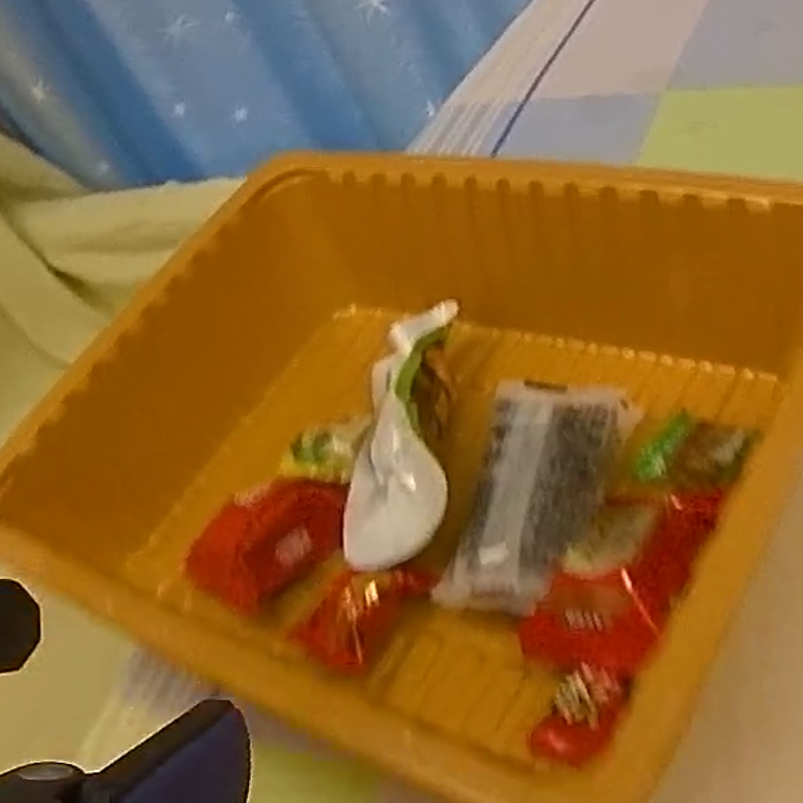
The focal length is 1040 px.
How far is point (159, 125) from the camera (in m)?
1.067
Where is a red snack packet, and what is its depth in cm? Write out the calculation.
Position in the image: (266, 536)
Edge pixels: (201, 587), (339, 484)
Size in pixels = √((339 − 201)² + (587 − 484)²) = 172 px
Physical size ≈ 6.0 cm
Distance = focal length × physical size ÷ size in pixels = 1040 × 6.0 ÷ 172 = 36.3 cm
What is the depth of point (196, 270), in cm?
39.6
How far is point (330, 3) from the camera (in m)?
0.862
